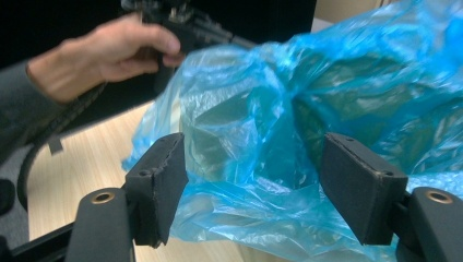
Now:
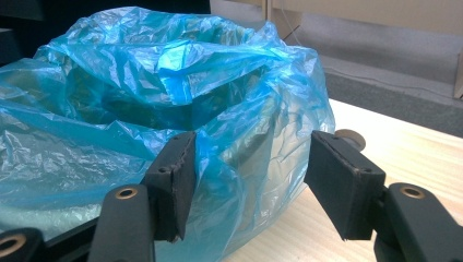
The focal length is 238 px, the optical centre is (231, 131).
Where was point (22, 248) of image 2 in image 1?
on the gripper
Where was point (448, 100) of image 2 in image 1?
out of view
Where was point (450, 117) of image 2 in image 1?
out of view
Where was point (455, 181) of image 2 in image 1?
out of view
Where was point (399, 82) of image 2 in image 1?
out of view
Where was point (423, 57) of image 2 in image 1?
out of view
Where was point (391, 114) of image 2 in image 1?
out of view
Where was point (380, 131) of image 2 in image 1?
out of view
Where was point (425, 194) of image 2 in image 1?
on the gripper
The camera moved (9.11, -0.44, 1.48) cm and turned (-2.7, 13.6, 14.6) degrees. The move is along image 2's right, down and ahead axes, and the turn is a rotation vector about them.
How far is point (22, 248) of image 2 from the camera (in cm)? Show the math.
Match in image 1: it moves with the camera, so can't triangulate
Depth by eye ≈ 5.1 cm
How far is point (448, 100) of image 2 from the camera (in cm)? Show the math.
Match in image 1: out of view, so can't triangulate
Depth by eye ≈ 129.1 cm
